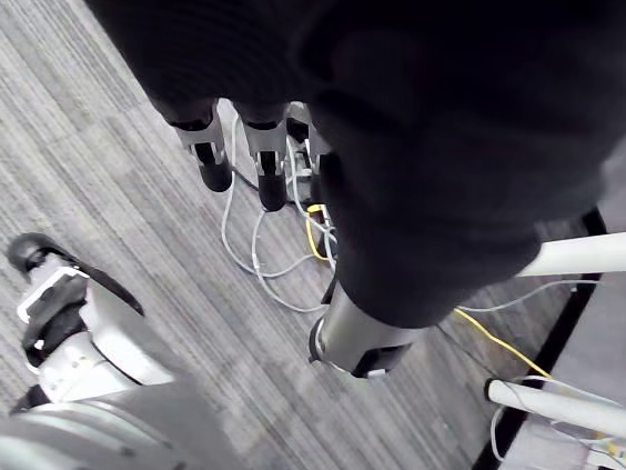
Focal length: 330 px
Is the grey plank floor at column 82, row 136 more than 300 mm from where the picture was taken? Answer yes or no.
Yes.
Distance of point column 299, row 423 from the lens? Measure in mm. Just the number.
639
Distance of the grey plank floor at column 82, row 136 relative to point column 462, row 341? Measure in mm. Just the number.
928
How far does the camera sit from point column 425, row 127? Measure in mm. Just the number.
62
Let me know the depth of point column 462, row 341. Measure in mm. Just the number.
859
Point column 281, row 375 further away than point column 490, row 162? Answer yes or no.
Yes.
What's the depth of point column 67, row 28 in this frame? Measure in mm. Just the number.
550
